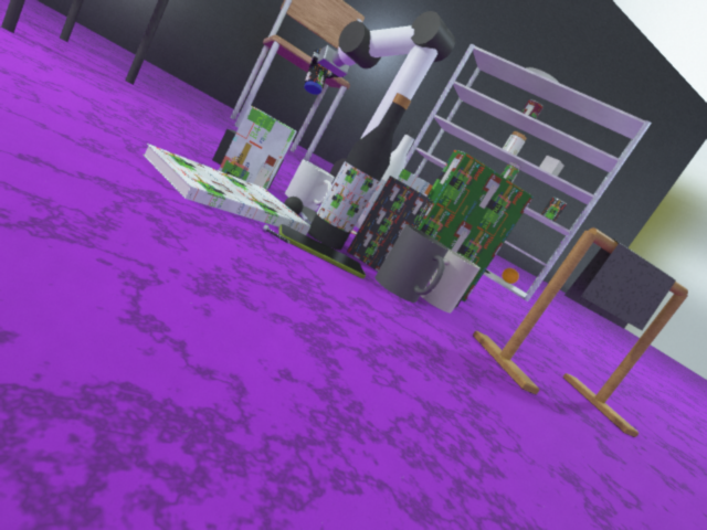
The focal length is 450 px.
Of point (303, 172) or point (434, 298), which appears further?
point (303, 172)

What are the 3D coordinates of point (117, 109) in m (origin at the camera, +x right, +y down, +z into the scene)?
(-0.509, -0.335, 0.979)

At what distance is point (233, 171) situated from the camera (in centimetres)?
92.8

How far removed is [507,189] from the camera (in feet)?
3.28

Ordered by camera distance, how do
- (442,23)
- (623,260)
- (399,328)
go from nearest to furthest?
(399,328), (623,260), (442,23)

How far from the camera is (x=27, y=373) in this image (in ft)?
0.73

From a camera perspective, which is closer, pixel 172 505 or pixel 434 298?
pixel 172 505

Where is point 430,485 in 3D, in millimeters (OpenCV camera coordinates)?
(54, 155, 318)

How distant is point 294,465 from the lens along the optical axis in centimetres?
26.4

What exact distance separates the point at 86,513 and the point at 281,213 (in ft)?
2.10

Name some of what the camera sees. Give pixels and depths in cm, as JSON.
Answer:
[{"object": "box", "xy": [473, 211], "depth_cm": 100.0}, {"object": "mug", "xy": [309, 184], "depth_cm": 110.5}, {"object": "bottle", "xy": [357, 180], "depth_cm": 81.6}]

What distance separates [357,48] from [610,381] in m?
1.09

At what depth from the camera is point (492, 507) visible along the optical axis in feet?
1.10

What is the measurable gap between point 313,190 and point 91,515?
97.4 centimetres

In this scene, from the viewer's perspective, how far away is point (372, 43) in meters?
1.34

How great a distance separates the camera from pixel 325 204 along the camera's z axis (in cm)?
84.2

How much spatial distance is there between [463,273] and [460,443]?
0.48 m

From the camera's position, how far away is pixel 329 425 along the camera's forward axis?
320 millimetres
